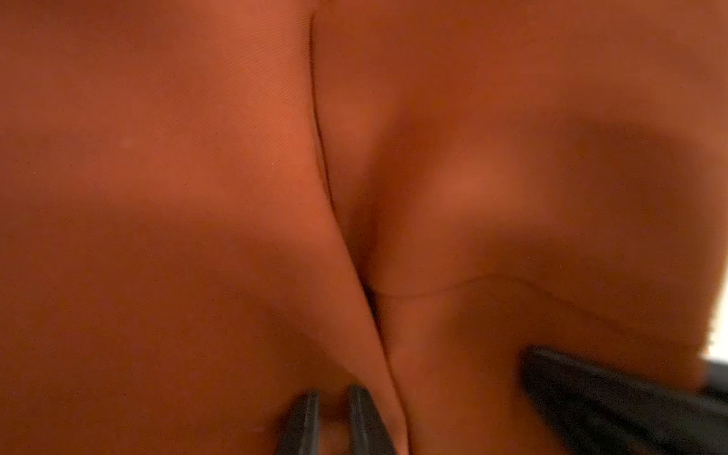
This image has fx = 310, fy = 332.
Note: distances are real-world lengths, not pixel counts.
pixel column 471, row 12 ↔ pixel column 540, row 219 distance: 51 millimetres
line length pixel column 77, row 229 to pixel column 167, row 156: 22 millimetres
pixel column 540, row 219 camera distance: 85 millimetres
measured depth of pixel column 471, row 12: 80 millimetres
